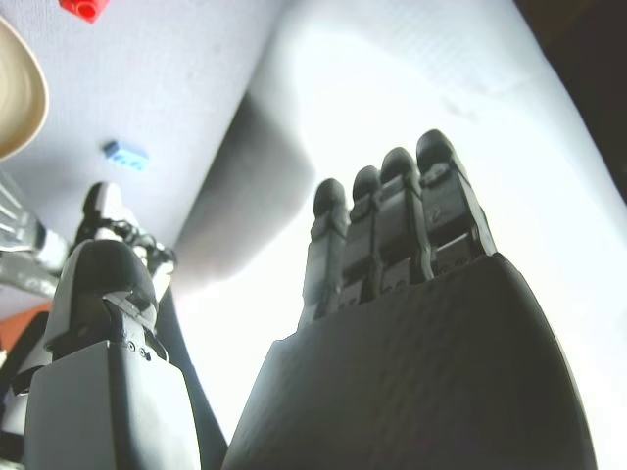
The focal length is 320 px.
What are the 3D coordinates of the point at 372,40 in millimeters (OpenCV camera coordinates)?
(27, -152, 232)

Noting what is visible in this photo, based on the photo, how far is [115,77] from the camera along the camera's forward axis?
223mm

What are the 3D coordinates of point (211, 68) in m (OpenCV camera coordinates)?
(-0.102, -0.149, 0.263)

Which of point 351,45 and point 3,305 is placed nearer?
point 351,45

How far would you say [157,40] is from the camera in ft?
0.714

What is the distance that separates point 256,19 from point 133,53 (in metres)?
0.093

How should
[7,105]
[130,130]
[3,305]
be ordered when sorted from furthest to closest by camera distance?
[3,305] > [130,130] > [7,105]

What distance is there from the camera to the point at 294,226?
34.7 centimetres

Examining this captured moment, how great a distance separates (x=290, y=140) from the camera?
0.312 m

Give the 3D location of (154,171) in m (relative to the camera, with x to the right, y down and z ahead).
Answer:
(-0.188, -0.082, 0.335)

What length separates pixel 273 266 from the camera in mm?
386

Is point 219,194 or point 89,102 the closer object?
point 89,102

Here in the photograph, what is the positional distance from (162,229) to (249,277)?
15.0 cm

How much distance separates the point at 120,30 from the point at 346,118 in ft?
0.530

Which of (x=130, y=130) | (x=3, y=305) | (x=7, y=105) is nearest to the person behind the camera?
(x=7, y=105)

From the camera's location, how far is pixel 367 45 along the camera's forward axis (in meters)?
0.236

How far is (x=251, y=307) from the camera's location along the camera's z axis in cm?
43.0

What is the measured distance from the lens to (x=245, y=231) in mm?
401

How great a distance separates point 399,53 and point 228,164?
0.773ft

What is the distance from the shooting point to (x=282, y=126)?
0.312 metres

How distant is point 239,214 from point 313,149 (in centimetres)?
15.0

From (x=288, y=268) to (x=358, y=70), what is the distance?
21.4cm
